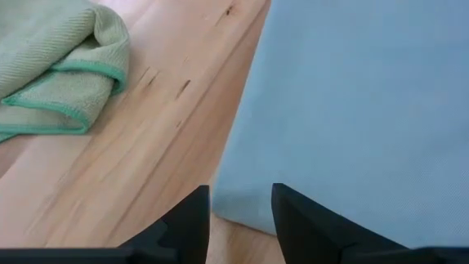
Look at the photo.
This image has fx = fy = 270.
Question: Looking at a transparency of this image from the side where it reads correctly, is the cloth at x=353, y=131 to the right or left?
Answer: right

Question: If the camera panned right, would the cloth at x=353, y=131's distance from the centre of the view grow?
Answer: no

